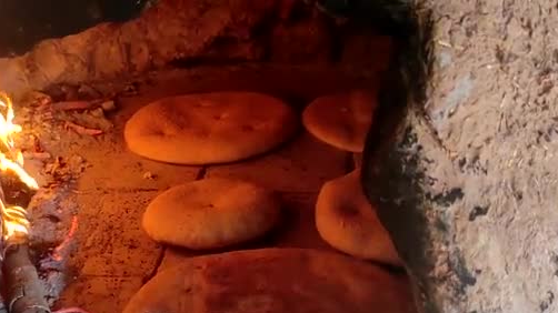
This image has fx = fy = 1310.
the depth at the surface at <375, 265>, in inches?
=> 67.6 inches
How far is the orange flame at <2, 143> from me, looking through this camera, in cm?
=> 191.9 centimetres
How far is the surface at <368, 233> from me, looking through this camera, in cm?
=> 173.4 centimetres
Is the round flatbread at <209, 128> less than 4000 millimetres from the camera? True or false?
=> True
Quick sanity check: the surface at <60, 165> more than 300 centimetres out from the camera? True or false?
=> False
